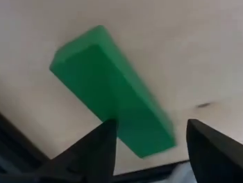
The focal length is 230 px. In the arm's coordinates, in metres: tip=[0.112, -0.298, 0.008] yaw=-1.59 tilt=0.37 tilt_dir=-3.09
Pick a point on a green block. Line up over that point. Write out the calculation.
Green block: pixel (112, 92)
Spot straight below the gripper: (152, 115)
Error right in the picture ≈ -0.019 m
Error up in the picture ≈ 0.018 m
Picture right, in the arm's axes = (cos(yaw), sin(yaw)) = (cos(-1.59), sin(-1.59)) = (-0.019, -1.000)
Picture up, in the arm's axes = (-sin(yaw), cos(yaw)) = (1.000, -0.019)
Move = error right · picture right + error up · picture up = -0.019 · (-0.019, -1.000) + 0.018 · (1.000, -0.019) = (0.018, 0.019) m
New position = tip + move = (0.112, -0.298) + (0.018, 0.019) = (0.130, -0.279) m
Length of the move = √(0.018² + 0.019²) = 0.026 m
Lined up to begin with (within 0.02 m)? 0.026 ≥ 0.02, so no
